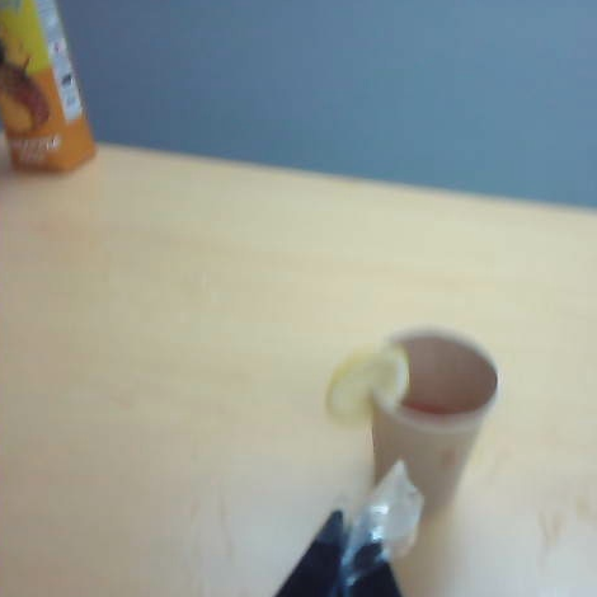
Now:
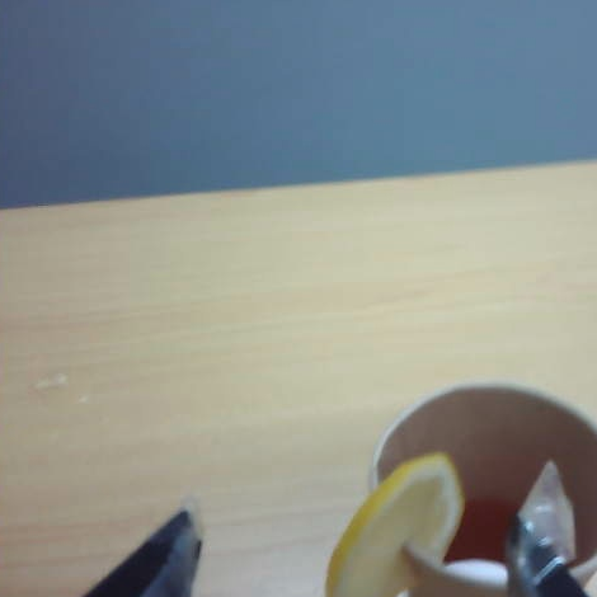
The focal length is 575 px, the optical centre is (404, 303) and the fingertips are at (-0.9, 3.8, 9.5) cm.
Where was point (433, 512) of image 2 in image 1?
[391, 380]
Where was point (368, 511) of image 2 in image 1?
[356, 362]
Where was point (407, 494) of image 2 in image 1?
[377, 362]
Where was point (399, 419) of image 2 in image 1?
[393, 338]
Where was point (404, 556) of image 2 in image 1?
[370, 399]
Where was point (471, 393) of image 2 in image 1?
[438, 339]
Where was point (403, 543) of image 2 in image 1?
[371, 389]
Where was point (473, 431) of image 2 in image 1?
[435, 362]
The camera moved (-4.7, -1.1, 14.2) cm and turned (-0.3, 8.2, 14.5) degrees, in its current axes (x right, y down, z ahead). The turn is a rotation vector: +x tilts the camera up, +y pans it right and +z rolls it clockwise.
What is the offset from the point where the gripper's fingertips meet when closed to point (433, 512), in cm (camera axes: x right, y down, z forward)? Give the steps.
Same point in image 1: (391, 380)
Lens distortion: small
With the camera's turn undone = (391, 380) rotated by (0.3, -8.2, -14.5) degrees = (328, 389)
Parallax in y = 389 - 512 = -123 px
Pixels from centre = 389 - 303 = 86 px
Depth = (focal length × move down - pixels from centre × move ahead) / parallax = (575 × (-1.1) - 86 × 14.2) / (-123) = (-632.5 - 1221.2) / (-123) = -1853.7 / (-123) = 15.1 cm
Right of the camera = (x - centre x) × depth / focal length = (433 - 404) × 15.1 / 575 = 0.8 cm
Down from the camera = (y - centre y) × depth / focal length = (512 - 303) × 15.1 / 575 = 5.5 cm
Offset = (right, down, depth) - fingertips = (0.8, 5.5, 15.1) - (-0.9, 3.8, 9.5) = (1.7, 1.7, 5.6) cm
Is that point where the fingertips would close? no
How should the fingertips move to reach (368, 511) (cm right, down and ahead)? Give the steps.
Same point in image 1: (356, 362)
Lens distortion: small
With the camera's turn undone = (356, 362) rotated by (0.3, -8.2, -14.5) degrees = (289, 381)
Parallax in y = 381 - 511 = -130 px
Pixels from centre = 381 - 303 = 78 px
Depth = (focal length × move down - pixels from centre × move ahead) / parallax = (575 × (-1.1) - 78 × 14.2) / (-130) = (-632.5 - 1107.6) / (-130) = -1740.1 / (-130) = 13.4 cm
Right of the camera = (x - centre x) × depth / focal length = (368 - 404) × 13.4 / 575 = -0.8 cm
Down from the camera = (y - centre y) × depth / focal length = (511 - 303) × 13.4 / 575 = 4.8 cm
Offset = (right, down, depth) - fingertips = (-0.8, 4.8, 13.4) - (-0.9, 3.8, 9.5) = (0.1, 1.0, 3.9) cm
Is that point where the fingertips would close? no
